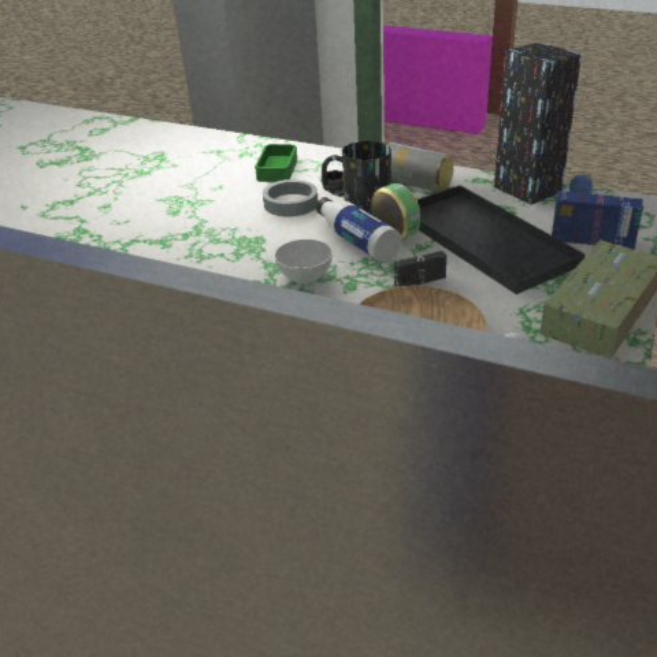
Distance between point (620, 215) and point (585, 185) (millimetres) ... 163 millimeters
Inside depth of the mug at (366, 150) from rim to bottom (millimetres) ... 104 millimeters
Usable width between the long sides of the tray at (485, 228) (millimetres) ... 130 millimeters
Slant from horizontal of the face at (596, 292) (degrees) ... 0 degrees
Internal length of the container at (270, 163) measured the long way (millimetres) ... 103 millimeters
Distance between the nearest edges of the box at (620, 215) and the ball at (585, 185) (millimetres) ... 115 millimeters
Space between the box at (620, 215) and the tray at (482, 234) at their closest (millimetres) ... 13 millimeters
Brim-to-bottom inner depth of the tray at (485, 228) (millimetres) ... 17 millimeters
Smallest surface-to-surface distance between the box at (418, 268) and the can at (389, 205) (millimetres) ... 85 millimeters
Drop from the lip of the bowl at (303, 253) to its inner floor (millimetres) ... 35 millimeters
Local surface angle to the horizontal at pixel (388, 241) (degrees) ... 90 degrees
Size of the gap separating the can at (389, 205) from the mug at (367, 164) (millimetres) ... 18 millimeters
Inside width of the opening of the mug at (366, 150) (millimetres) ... 77 millimeters
